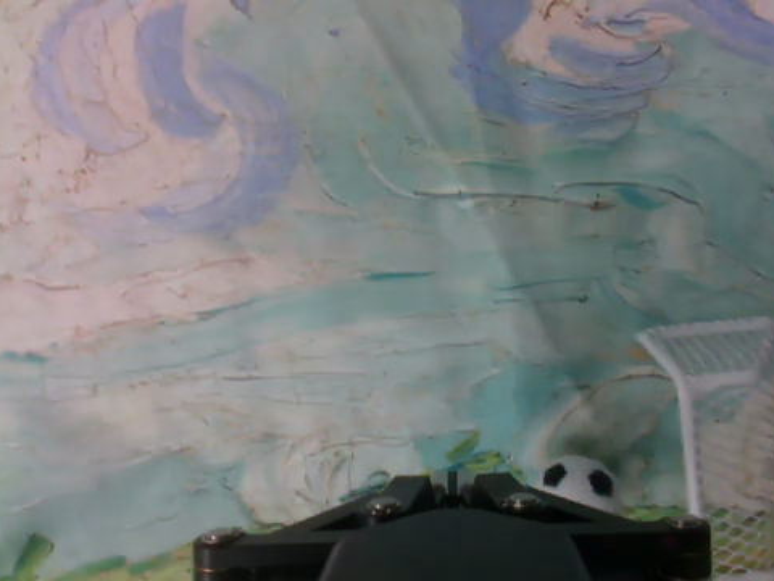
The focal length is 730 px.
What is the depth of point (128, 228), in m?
0.282
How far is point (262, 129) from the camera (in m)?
0.275
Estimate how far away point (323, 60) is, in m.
0.271
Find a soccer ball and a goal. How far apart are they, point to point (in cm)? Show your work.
Soccer ball: pixel (578, 478), depth ≈ 27.1 cm
Goal: pixel (724, 357), depth ≈ 25.1 cm
Gap in the image plane ≈ 6.7 cm
Depth gap = 27.1 − 25.1 = 2.0 cm
Straight-line distance = √(gap in the image plane² + depth gap²) = √(6.7² + 2.0²) = 7.0 cm
